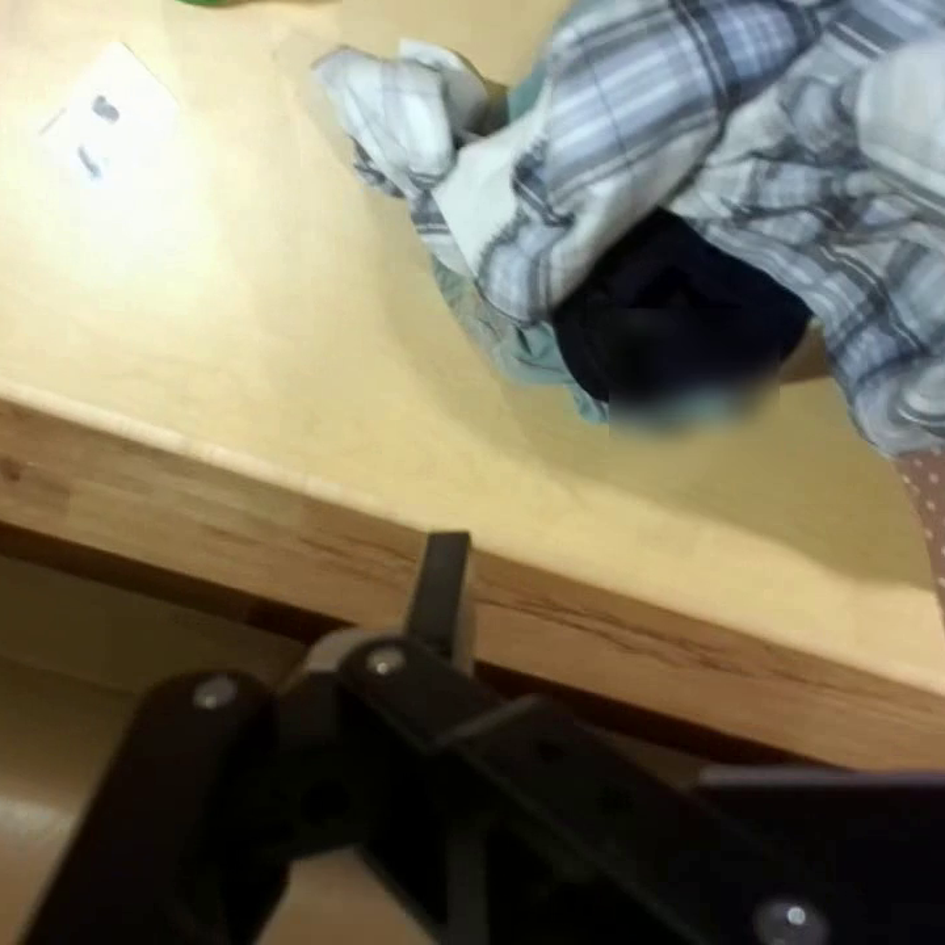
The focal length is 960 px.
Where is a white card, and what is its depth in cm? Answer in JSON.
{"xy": [106, 133], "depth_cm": 64.5}
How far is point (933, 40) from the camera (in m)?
0.349
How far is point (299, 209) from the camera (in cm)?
65.0
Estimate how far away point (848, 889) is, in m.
0.075
